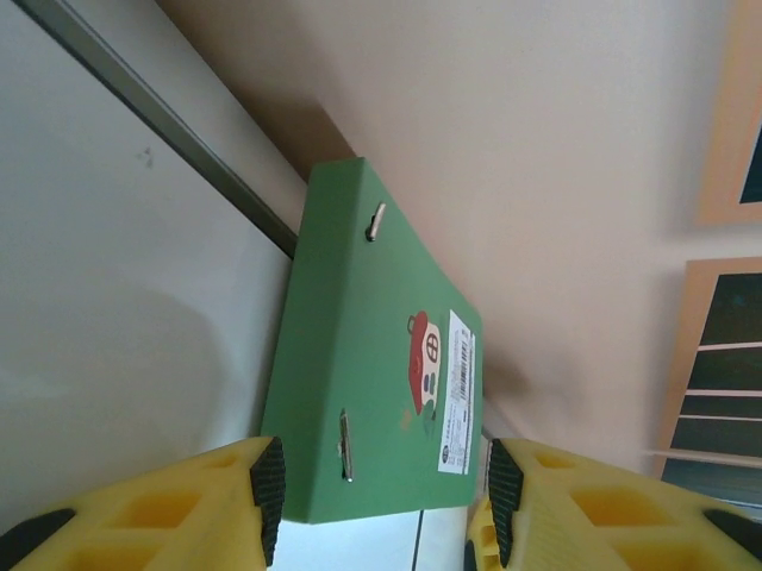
The approach depth from the fingertips to the green notebook is about 3.7 cm.
The straight-line distance between the gripper tips and the barcode is 11.9 cm.
The up/down move of the end effector in its own frame that lines it up with the green notebook is 0.1 cm up.
